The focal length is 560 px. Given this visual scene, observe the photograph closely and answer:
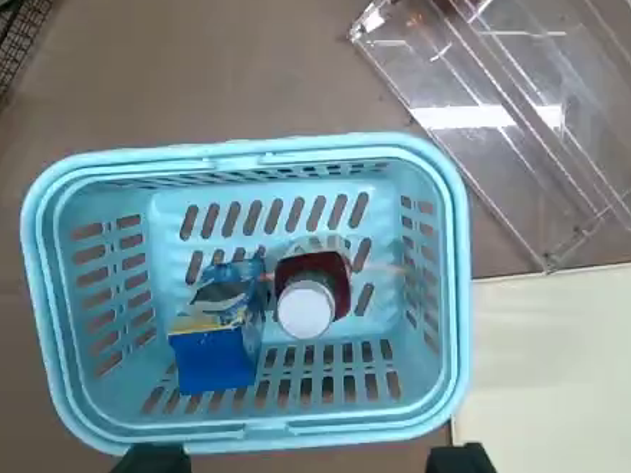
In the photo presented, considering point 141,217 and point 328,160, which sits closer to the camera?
point 328,160

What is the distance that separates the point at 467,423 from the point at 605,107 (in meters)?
0.361

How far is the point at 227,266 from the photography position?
55.1cm

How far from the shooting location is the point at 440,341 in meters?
0.427

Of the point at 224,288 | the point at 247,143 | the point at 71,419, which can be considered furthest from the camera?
the point at 224,288

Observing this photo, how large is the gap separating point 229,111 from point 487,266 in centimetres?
30.8

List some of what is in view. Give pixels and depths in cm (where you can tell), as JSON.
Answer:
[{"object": "clear beverage shelf", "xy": [598, 88]}, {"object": "cream tray", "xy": [628, 363], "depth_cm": 57.8}, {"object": "light blue shopping basket", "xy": [242, 163], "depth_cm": 40.5}, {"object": "Oriental Leaf bottle", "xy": [306, 298], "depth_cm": 38.0}]

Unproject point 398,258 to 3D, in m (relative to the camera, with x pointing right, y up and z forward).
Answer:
(0.087, -0.023, 0.573)

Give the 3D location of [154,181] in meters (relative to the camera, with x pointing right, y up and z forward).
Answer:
(-0.133, 0.044, 0.474)

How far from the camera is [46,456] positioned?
62.7cm

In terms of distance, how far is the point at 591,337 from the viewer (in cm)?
57.6

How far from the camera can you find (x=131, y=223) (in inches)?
21.26

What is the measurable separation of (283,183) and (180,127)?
0.117 m

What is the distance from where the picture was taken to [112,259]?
19.71 inches

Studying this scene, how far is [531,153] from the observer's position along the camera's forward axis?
557mm

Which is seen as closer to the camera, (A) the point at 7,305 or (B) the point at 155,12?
(B) the point at 155,12

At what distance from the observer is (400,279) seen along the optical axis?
0.574 meters

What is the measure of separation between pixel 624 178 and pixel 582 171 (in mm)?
45
